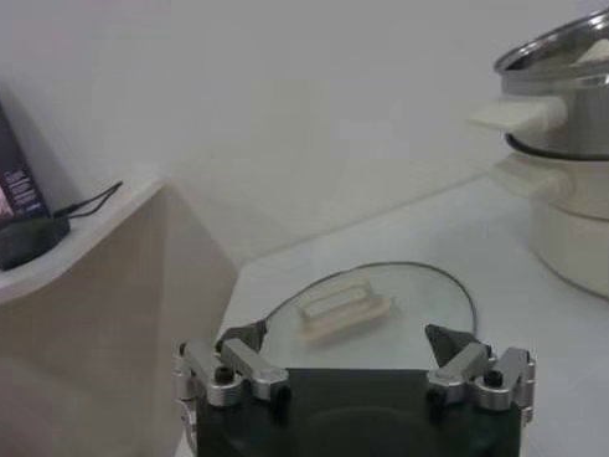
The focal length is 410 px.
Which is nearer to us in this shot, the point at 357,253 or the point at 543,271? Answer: the point at 543,271
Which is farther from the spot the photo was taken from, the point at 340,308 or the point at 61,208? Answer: the point at 61,208
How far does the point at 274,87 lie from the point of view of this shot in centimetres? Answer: 66.3 cm
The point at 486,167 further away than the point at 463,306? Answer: yes
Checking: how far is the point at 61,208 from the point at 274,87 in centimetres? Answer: 44.0 cm
